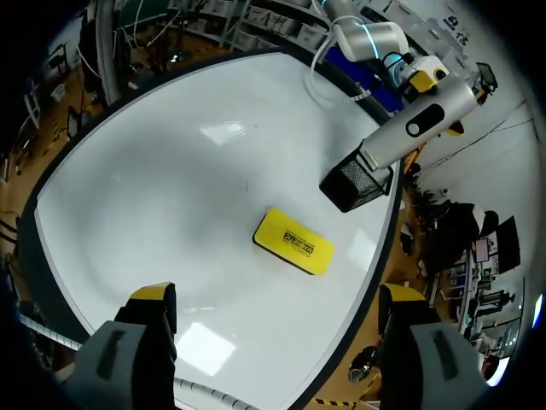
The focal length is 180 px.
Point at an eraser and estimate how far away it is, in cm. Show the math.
Pixel: (293, 241)
Endpoints: (285, 261), (305, 227)
Span in the image = √((305 - 285)² + (261 - 227)²) = 39 px
True span ≈ 5.1 cm
Depth = focal length · true span / span in the image = 180 · 5.1 / 39 = 23.5 cm
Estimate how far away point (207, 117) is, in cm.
27.6
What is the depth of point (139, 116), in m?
0.226
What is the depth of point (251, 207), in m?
0.252
